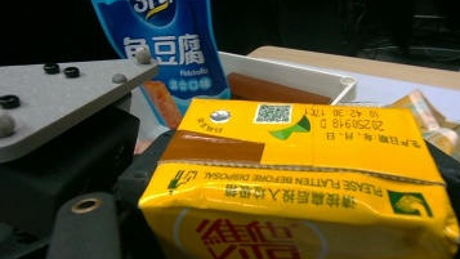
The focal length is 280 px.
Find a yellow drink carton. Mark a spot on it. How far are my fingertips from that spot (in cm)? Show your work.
Where the fingertips would meet: pixel (284, 147), depth ≈ 11.2 cm
Yellow drink carton: pixel (299, 184), depth ≈ 6.3 cm
Ahead = object depth - fingertip depth = 6.3 - 11.2 = -4.9 cm
Right of the fingertips ≈ -0.1 cm
Down from the fingertips ≈ 0.5 cm
Straight-line distance = √(ahead² + right² + down²) = √((-4.9)² + (-0.1)² + 0.5²) = 4.9 cm
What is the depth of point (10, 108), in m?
0.071
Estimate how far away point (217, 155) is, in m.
0.070
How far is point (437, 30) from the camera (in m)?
1.832
